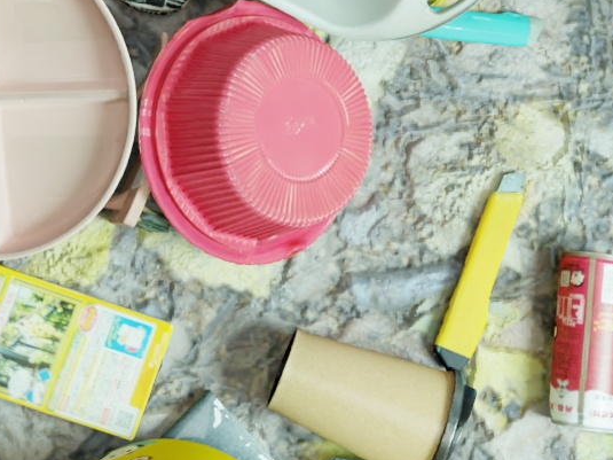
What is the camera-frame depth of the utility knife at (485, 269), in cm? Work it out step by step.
Edges: (519, 171), (448, 366)
True size parallel to the image plane ≈ 16.3 cm
Size in pixels = √((519 - 448)² + (366 - 171)²) = 208 px
Focal length ≈ 1050 px
Distance = focal length × true size / size in pixels = 1050 × 16.3 / 208 = 82.3 cm
